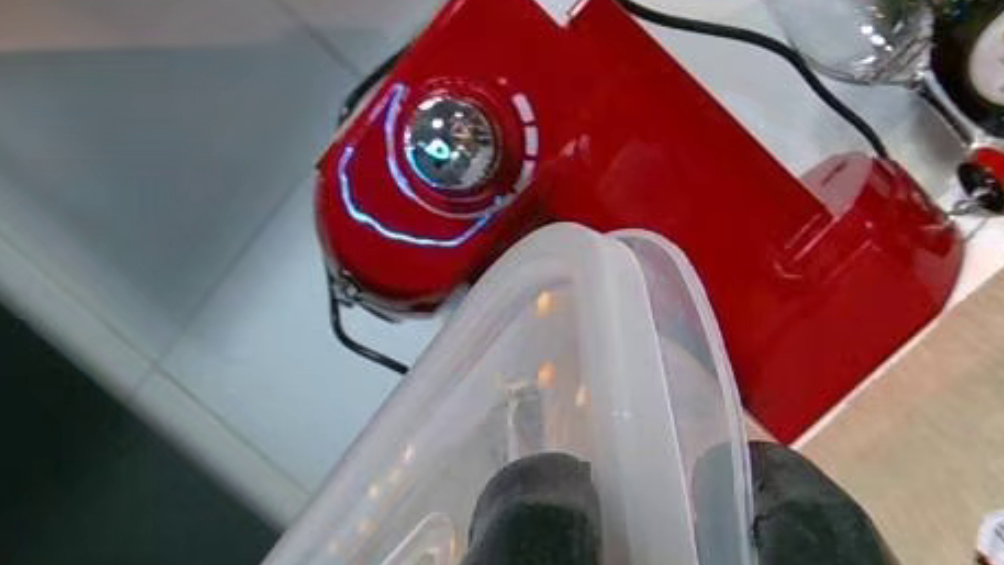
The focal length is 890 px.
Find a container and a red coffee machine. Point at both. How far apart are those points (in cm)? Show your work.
Container: at (603, 359), depth ~ 9.7 cm
Red coffee machine: at (515, 122), depth ~ 42.9 cm
Difference in the image plane ~ 13.9 cm
Depth difference = 42.9 - 9.7 = 33.2 cm
Total distance = sqrt(difference in the image plane**2 + depth difference**2) = sqrt(13.9**2 + 33.2**2) = 36.0 cm
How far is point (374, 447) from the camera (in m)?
0.19
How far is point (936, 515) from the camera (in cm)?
29.9
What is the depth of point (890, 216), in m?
0.46
